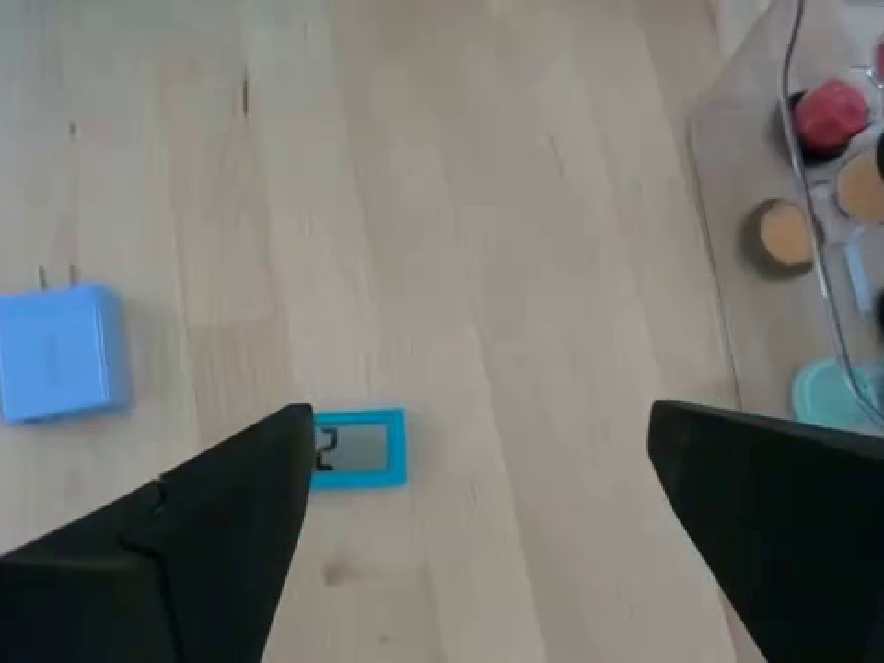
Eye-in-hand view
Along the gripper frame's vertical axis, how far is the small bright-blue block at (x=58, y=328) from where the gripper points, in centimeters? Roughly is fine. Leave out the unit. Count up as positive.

-3

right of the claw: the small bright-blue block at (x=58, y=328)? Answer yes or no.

no

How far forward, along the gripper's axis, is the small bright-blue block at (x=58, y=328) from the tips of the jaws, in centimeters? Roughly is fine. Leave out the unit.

14

